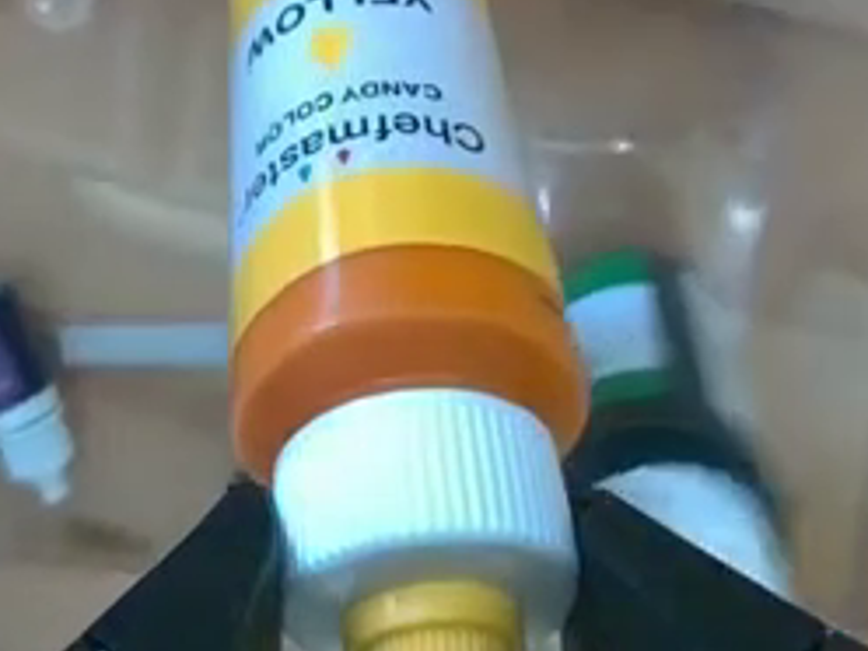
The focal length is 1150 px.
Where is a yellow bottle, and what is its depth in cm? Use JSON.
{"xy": [358, 68], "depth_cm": 11.9}
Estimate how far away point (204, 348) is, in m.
0.245
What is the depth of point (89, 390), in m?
0.256
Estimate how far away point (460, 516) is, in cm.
9.2
